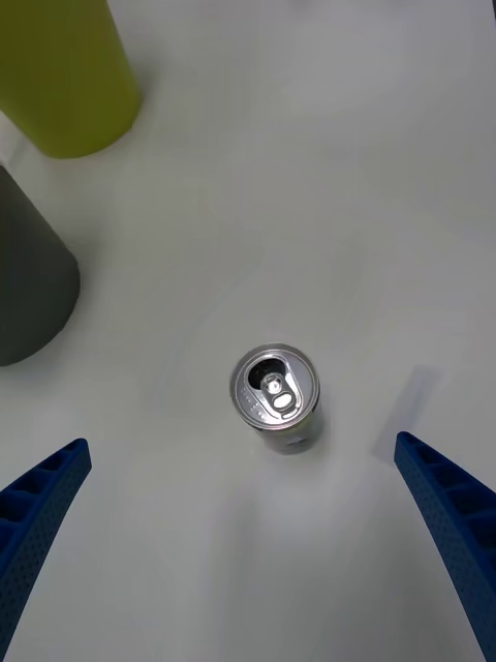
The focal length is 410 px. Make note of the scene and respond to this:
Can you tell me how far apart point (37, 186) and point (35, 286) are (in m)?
0.21

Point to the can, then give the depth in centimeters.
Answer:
(274,390), 23.6 centimeters

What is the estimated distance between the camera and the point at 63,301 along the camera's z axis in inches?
15.76

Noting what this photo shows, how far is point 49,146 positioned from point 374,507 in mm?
531

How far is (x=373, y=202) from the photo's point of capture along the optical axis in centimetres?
40.2

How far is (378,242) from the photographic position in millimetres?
383

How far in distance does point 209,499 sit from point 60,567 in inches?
5.13

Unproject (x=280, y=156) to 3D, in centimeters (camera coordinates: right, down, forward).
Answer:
(3.7, -19.6, 44.9)

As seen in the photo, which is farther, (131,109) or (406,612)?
(131,109)

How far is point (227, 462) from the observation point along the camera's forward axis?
0.33m

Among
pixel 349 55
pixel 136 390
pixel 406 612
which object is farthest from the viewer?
pixel 349 55

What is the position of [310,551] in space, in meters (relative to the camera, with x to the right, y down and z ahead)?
(0.046, 0.158, 0.292)

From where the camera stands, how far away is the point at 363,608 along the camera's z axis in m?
0.27

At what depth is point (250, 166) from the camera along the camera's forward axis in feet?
1.48

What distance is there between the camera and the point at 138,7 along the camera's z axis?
62.8 centimetres

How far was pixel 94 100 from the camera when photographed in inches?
18.08

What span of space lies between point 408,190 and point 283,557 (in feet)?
1.14
